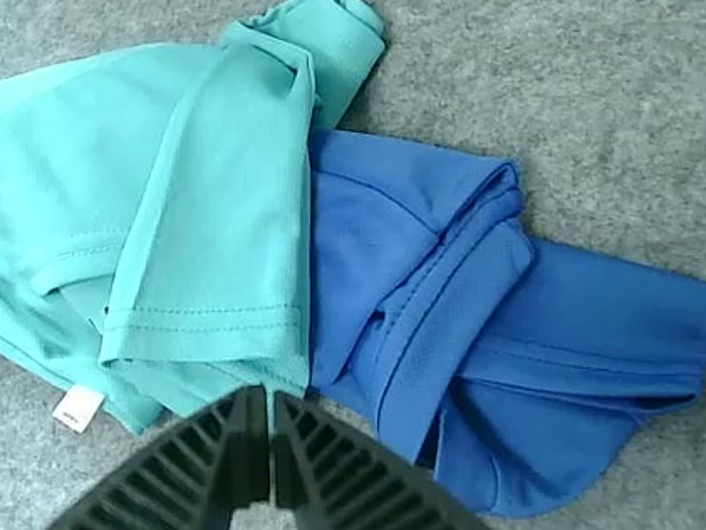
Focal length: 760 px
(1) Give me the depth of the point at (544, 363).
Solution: 9.5 in.
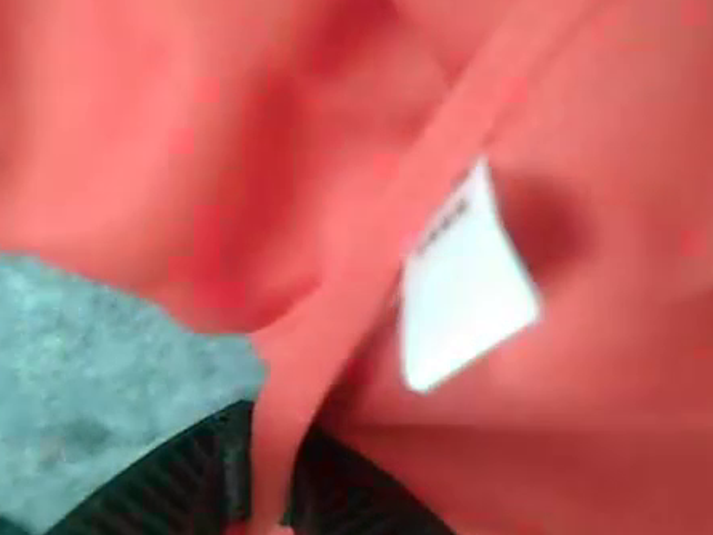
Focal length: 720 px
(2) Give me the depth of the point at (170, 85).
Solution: 3.3 in.
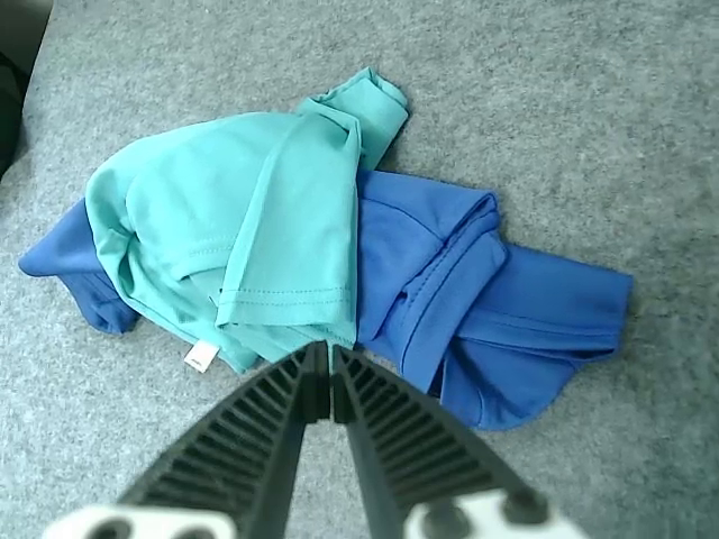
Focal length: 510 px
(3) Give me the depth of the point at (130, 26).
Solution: 17.3 in.
